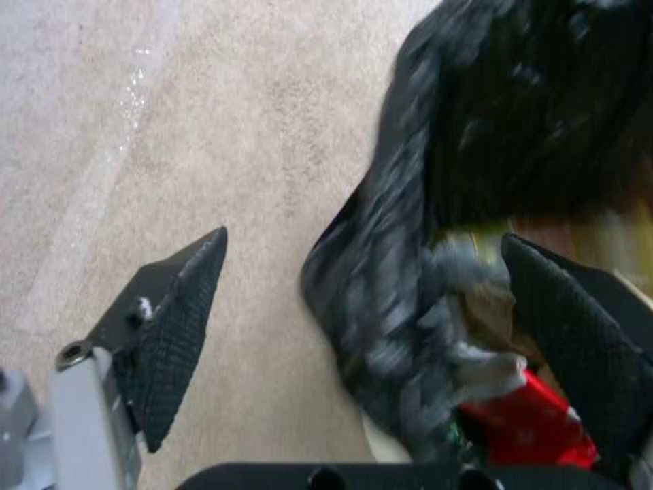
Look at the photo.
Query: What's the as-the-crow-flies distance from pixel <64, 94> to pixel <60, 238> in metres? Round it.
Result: 0.19
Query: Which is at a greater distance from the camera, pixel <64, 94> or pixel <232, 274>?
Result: pixel <64, 94>
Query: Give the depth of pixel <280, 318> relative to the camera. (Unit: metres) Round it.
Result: 0.39
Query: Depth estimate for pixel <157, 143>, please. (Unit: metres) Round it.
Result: 0.47
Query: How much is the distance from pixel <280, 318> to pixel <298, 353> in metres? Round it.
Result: 0.04
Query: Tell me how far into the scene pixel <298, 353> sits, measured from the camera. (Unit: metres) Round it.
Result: 0.38
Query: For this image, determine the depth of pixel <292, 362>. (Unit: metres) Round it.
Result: 0.37
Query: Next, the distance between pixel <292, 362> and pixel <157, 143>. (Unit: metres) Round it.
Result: 0.31
